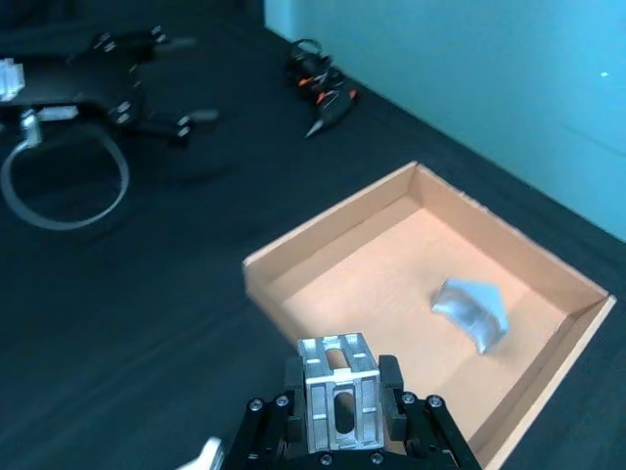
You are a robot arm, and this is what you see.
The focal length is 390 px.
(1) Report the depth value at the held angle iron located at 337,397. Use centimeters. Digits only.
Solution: 15.1
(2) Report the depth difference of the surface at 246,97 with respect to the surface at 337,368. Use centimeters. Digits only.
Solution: 34.4
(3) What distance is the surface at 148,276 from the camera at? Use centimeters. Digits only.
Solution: 31.1
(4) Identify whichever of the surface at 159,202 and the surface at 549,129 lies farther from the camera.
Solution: surface at 549,129
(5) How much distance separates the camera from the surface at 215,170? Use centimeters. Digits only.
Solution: 40.3
